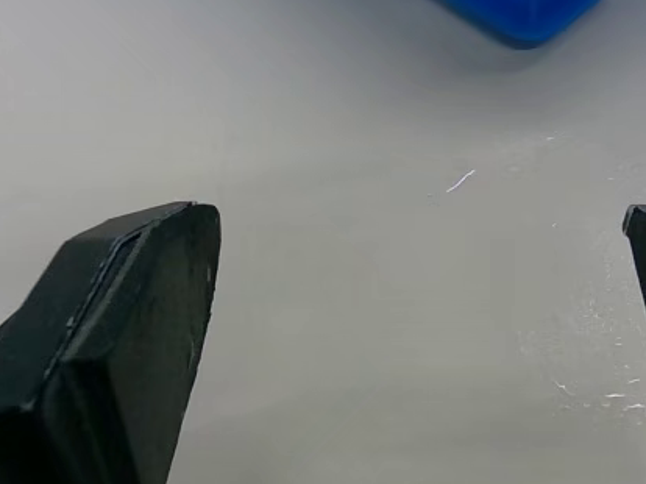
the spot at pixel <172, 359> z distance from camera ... 7.8 cm.
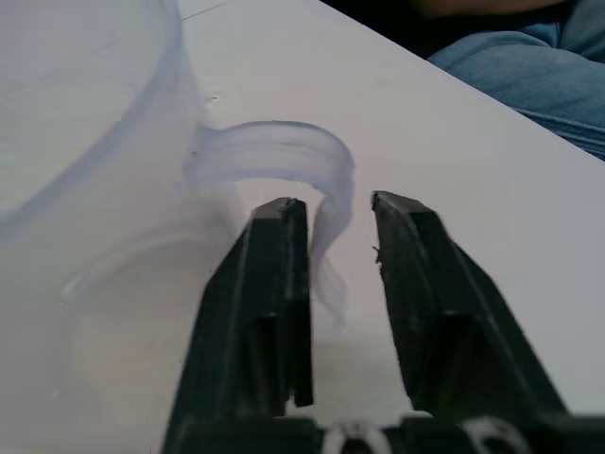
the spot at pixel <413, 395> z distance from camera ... 6.8 cm.
